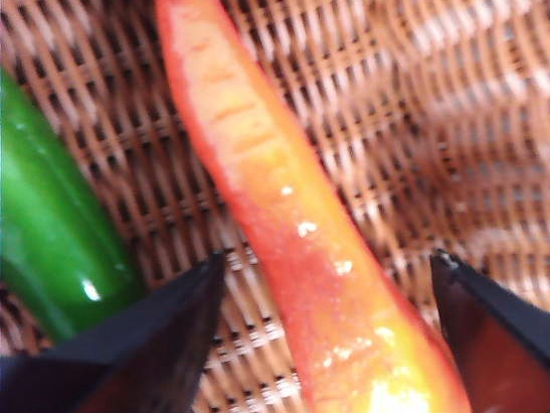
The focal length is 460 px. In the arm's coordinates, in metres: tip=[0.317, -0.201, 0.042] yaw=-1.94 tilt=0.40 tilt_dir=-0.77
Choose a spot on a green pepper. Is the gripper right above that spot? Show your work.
Green pepper: at (65, 263)
Where the gripper would land: (332, 283)
Error right in the picture: about -0.062 m
Error up in the picture: about 0.009 m
Picture right, in the arm's axes = (cos(yaw), sin(yaw)) = (cos(-1.94), sin(-1.94)) = (-0.361, -0.933)
Picture up, in the arm's axes = (-sin(yaw), cos(yaw)) = (0.933, -0.361)
Move = error right * picture right + error up * picture up = -0.062 * (-0.361, -0.933) + 0.009 * (0.933, -0.361) = (0.031, 0.055) m
Target = tip + move = (0.317, -0.201) + (0.031, 0.055) = (0.348, -0.146) m
Length of the move = sqrt(0.031^2 + 0.055^2) = 0.063 m
Lined up (within 0.02 m)? 0.063 >= 0.02, so no
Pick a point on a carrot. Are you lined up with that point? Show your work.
Carrot: at (367, 357)
Where the gripper would land: (332, 283)
Error right in the picture: about 0.005 m
Error up in the picture: about -0.014 m
Picture right, in the arm's axes = (cos(yaw), sin(yaw)) = (cos(-1.94), sin(-1.94)) = (-0.361, -0.933)
Picture up, in the arm's axes = (-sin(yaw), cos(yaw)) = (0.933, -0.361)
Move = error right * picture right + error up * picture up = 0.005 * (-0.361, -0.933) + (-0.014) * (0.933, -0.361) = (-0.015, 0.000) m
Target = tip + move = (0.317, -0.201) + (-0.015, 0.000) = (0.302, -0.201) m
Length of the move = sqrt((-0.015)^2 + 0.000^2) = 0.015 m
Lined up (within 0.02 m)? 0.015 < 0.02, so yes
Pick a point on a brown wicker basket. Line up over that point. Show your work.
Brown wicker basket: at (456, 72)
Where the gripper would land: (332, 283)
Error right in the picture: about 0.036 m
Error up in the picture: about 0.058 m
Picture right, in the arm's axes = (cos(yaw), sin(yaw)) = (cos(-1.94), sin(-1.94)) = (-0.361, -0.933)
Picture up, in the arm's axes = (-sin(yaw), cos(yaw)) = (0.933, -0.361)
Move = error right * picture right + error up * picture up = 0.036 * (-0.361, -0.933) + 0.058 * (0.933, -0.361) = (0.041, -0.055) m
Target = tip + move = (0.317, -0.201) + (0.041, -0.055) = (0.358, -0.256) m
Length of the move = sqrt(0.041^2 + (-0.055)^2) = 0.069 m
Lined up to begin with (within 0.02 m)? 0.069 >= 0.02, so no
